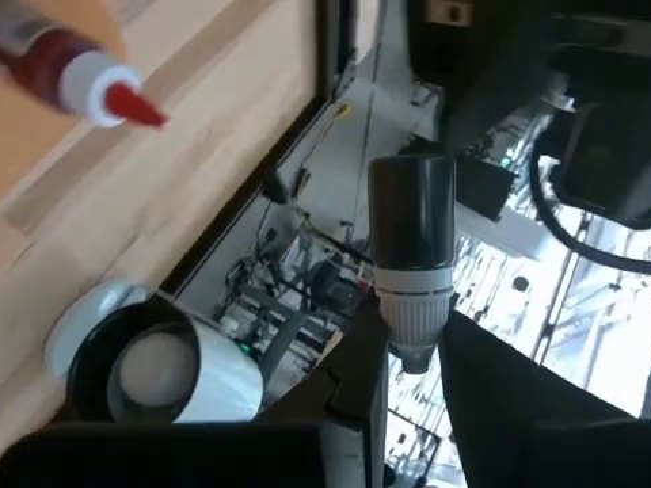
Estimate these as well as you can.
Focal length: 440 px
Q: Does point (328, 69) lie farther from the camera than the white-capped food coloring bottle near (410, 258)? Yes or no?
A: Yes.
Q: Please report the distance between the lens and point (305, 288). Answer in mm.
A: 3377 mm.
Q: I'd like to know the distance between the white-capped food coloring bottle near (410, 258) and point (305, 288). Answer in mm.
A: 3312 mm.
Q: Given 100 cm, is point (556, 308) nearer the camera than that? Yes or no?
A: No.
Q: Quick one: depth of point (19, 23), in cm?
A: 18.6 cm.
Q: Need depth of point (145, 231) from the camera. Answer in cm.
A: 43.8 cm.
